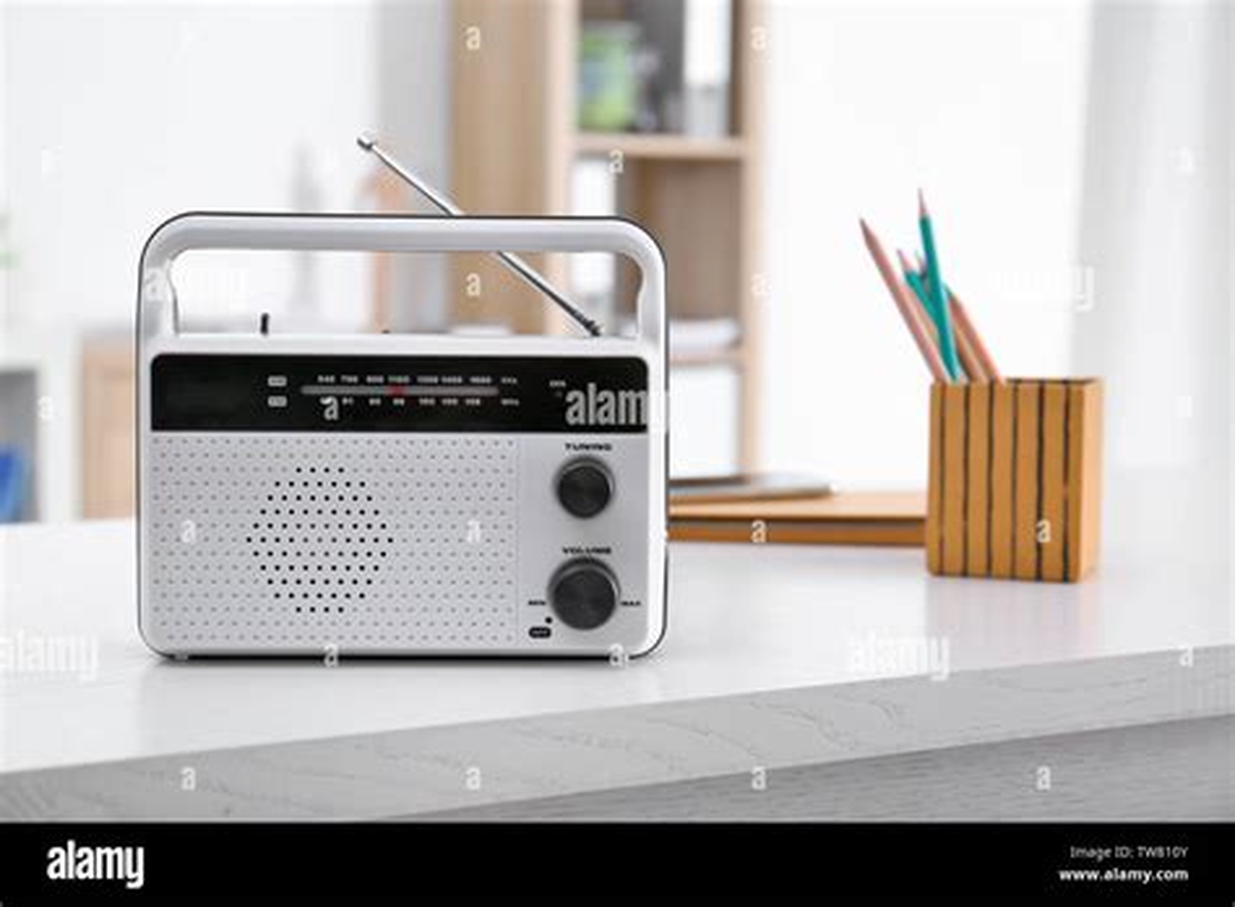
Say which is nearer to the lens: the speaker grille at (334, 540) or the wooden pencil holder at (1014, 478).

speaker grille

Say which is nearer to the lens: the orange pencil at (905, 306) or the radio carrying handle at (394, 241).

radio carrying handle

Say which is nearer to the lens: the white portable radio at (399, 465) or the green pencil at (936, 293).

white portable radio

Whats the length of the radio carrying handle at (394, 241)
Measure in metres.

0.216

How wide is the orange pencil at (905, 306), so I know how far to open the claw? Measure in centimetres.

0.8

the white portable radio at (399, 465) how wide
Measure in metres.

0.219

